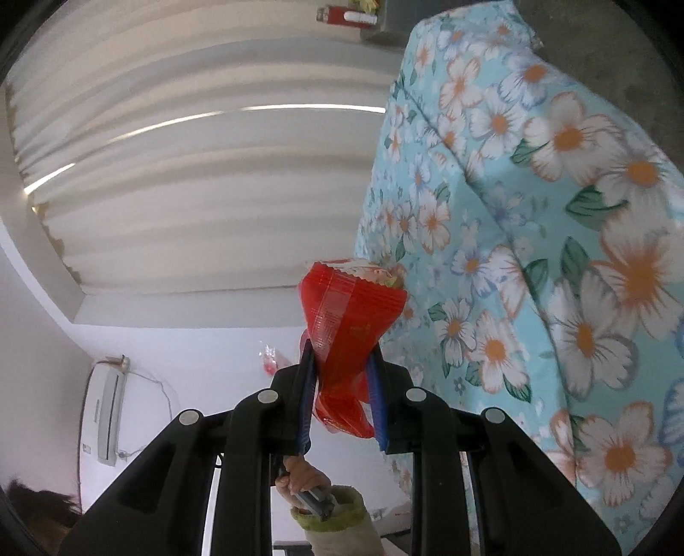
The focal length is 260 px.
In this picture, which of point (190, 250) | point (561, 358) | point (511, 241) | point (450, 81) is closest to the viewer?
point (561, 358)

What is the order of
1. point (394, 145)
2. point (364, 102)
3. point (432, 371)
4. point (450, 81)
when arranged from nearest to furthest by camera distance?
point (450, 81) < point (432, 371) < point (394, 145) < point (364, 102)

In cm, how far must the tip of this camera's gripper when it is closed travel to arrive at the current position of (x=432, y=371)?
19.0

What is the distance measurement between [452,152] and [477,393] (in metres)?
0.225

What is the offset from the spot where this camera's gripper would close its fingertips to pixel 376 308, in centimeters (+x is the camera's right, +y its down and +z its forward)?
(1.3, -2.7, -3.0)

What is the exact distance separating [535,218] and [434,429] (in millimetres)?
152

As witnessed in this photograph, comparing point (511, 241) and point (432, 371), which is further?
point (432, 371)

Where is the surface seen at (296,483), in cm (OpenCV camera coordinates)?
(-6.5, 30.1, 31.1)

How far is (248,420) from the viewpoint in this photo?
61mm

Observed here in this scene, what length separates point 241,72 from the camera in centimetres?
70.5

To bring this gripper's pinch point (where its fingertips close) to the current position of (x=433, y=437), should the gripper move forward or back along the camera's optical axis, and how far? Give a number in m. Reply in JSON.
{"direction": "back", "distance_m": 0.071}

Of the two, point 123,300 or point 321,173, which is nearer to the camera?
point 321,173

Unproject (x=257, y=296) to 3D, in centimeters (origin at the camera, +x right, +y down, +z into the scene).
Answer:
(-50.2, 8.0, 155.3)

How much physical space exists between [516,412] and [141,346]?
6.558 ft

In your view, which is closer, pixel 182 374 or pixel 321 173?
pixel 321 173

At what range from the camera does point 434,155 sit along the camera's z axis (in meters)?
0.244

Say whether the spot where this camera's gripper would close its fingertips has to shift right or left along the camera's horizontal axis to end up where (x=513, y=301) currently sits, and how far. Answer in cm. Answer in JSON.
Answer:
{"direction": "right", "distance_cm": 12.0}

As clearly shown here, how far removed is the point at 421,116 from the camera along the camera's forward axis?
0.850 ft

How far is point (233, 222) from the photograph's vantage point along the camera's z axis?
124.3 cm

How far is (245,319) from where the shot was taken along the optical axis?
4.785 feet

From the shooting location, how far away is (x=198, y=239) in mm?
1274

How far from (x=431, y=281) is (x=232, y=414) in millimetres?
256

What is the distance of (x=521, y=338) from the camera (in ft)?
0.480

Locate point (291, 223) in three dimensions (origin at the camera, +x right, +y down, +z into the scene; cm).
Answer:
(-24.6, -30.2, 130.6)

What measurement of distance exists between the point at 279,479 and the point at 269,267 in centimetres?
126.4

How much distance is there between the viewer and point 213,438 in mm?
61

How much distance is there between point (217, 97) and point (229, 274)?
997mm
